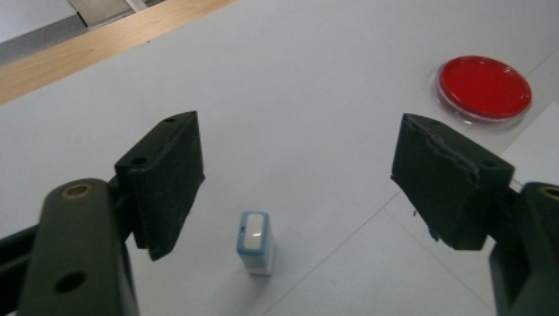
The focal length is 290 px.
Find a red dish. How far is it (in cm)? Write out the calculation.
Location: (484, 87)
Edges: (437, 88), (530, 88)
Size in pixels = 530 - 437 = 93 px
Physical size: about 7.9 cm
Distance = focal length * physical size / size in pixels = 290 * 7.9 / 93 = 24.6 cm
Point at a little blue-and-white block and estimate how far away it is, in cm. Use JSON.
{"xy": [256, 241], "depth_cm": 14.0}
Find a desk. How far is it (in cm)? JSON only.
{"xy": [297, 84], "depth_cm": 27.7}
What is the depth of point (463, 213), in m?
0.078
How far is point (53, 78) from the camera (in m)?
0.311
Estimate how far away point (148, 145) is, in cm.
8.4
